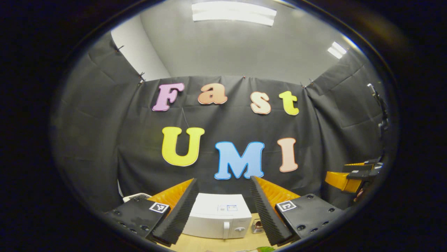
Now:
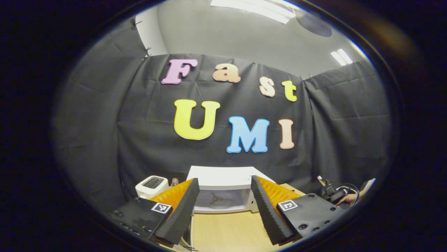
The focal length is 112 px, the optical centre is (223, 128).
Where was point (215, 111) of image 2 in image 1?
[200, 137]
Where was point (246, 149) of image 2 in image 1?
[237, 176]
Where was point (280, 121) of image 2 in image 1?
[279, 141]
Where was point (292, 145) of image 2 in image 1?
[295, 166]
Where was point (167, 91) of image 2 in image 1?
[157, 119]
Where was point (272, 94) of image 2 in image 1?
[267, 111]
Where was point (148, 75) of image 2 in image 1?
[141, 102]
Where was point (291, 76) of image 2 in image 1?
[290, 85]
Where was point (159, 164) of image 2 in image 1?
[150, 186]
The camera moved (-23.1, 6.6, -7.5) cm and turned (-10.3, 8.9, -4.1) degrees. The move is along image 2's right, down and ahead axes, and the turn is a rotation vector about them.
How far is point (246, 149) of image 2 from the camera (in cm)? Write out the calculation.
Same point in image 1: (237, 176)
Lens distortion: too large to triangulate
Estimated depth: about 87.9 cm
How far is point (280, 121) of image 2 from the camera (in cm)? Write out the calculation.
Same point in image 1: (279, 141)
Lens distortion: too large to triangulate
Estimated depth: about 97.8 cm
